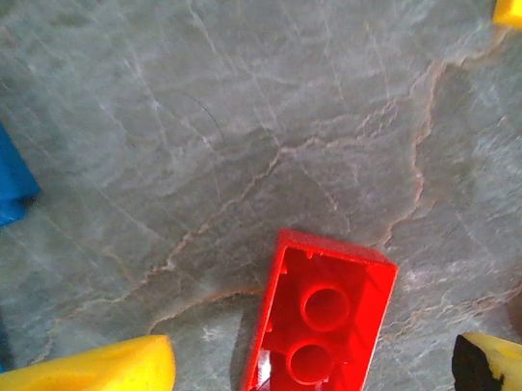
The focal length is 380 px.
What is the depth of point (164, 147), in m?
0.11
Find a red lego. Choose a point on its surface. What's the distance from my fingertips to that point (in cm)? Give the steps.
Where the fingertips would meet: pixel (308, 353), depth ≈ 9.4 cm
Red lego: pixel (328, 292), depth ≈ 10.5 cm
Forward = object depth - fingertip depth = 10.5 - 9.4 = 1.1 cm
Right of the fingertips ≈ 0.6 cm
Down from the fingertips ≈ -1.3 cm
Straight-line distance = √(forward² + right² + down²) = √(1.1² + 0.6² + (-1.3)²) = 1.8 cm
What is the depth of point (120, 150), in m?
0.11
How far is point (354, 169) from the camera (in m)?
0.12
